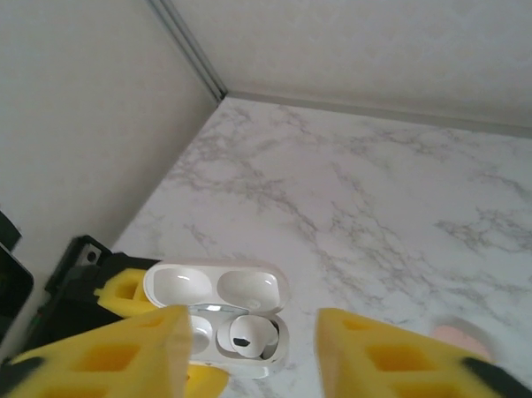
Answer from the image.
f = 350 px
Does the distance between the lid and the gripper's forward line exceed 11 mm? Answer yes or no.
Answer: Yes
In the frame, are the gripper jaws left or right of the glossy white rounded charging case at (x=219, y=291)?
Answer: right
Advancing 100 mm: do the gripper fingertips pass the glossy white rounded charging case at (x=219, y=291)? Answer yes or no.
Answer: Yes
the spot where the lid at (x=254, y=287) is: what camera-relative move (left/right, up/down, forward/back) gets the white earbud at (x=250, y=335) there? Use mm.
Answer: right 2; up 16; forward 8
